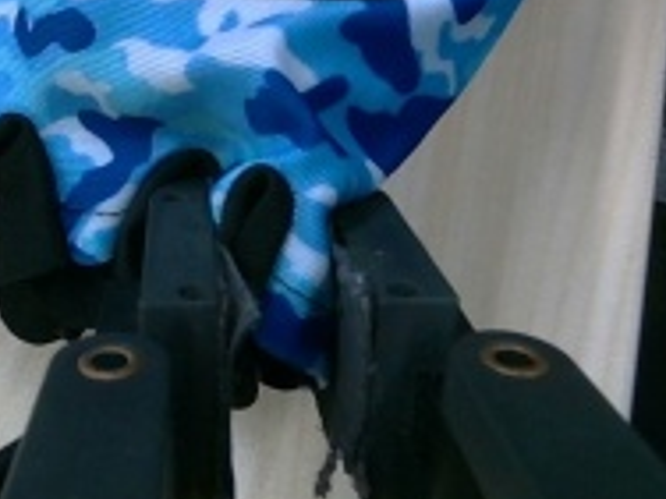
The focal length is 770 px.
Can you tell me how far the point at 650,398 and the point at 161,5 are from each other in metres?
0.198

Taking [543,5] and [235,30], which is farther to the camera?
[543,5]

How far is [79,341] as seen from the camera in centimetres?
6.8

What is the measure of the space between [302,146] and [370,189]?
0.011 meters

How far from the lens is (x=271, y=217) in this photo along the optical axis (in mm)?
86

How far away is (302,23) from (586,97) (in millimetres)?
96

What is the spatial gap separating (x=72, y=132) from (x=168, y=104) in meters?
0.013

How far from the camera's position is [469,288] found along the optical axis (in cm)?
14.3

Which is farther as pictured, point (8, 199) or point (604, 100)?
point (604, 100)

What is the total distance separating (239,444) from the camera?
133 millimetres

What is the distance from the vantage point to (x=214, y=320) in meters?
0.072

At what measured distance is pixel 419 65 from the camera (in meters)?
0.084

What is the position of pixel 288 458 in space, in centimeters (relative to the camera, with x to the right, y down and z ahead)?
(-0.8, 3.5, 13.2)

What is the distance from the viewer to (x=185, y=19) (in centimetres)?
8.0

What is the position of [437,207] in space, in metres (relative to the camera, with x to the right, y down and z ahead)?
(0.019, -0.008, 0.150)

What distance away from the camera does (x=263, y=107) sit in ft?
0.272

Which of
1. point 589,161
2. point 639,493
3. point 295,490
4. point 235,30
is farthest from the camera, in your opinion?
point 589,161

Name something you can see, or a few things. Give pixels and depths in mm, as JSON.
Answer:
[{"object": "glove", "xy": [232, 26], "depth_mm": 80}]
